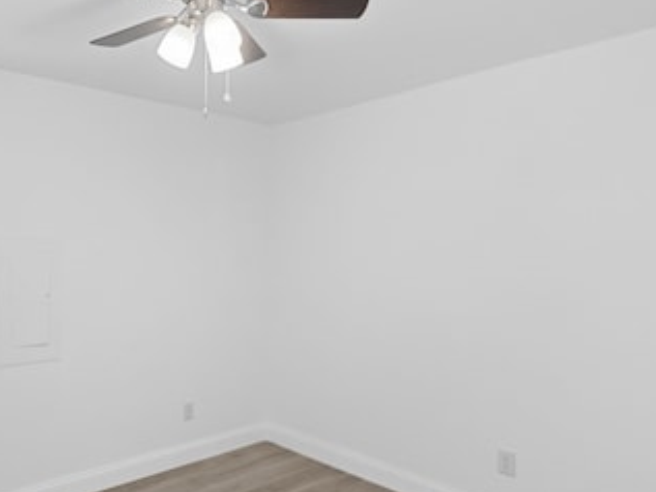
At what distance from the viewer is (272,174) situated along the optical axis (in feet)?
14.4

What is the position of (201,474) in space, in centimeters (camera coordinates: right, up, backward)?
(-83, -148, -365)

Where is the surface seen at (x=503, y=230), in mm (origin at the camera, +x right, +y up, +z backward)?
(889, 81, -3233)

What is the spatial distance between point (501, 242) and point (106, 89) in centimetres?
241

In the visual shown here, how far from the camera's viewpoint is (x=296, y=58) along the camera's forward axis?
9.59ft

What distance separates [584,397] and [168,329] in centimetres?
239

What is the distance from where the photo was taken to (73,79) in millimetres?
3117

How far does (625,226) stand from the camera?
2.86 m

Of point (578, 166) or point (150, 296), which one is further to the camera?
point (150, 296)

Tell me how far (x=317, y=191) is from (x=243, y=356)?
1330 millimetres

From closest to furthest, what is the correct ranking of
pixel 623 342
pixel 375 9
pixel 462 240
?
pixel 375 9, pixel 623 342, pixel 462 240

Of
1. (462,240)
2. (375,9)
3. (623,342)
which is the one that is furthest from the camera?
(462,240)

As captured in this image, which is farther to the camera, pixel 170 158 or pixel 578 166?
pixel 170 158

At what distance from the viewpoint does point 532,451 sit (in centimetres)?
312

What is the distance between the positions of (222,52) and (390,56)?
138cm

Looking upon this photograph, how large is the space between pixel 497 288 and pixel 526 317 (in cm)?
20

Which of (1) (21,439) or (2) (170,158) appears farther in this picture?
(2) (170,158)

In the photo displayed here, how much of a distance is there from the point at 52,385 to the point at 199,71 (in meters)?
1.96

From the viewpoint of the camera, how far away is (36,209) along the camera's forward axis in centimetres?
304

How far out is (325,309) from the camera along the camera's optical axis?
4.04m

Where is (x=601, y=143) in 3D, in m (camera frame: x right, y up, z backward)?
(1.23, 0.47, -2.93)

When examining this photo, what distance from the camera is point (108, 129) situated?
3383 mm

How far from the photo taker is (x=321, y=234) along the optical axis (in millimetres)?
4060
